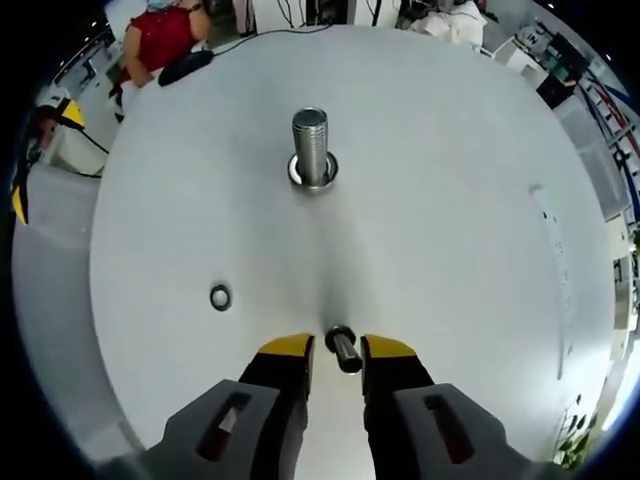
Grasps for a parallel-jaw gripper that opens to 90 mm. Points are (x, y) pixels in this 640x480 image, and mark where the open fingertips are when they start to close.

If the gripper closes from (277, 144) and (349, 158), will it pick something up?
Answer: Yes

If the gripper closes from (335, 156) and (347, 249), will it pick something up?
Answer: No

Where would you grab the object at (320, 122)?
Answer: [[279, 153], [343, 149]]

